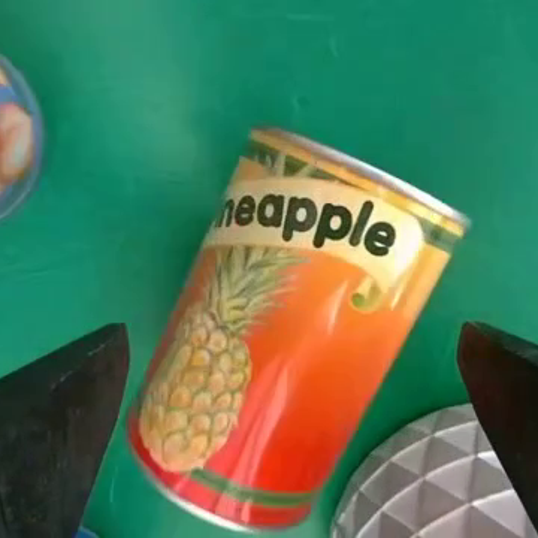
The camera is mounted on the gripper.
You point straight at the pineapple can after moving 0.003m left and 0.000m down.
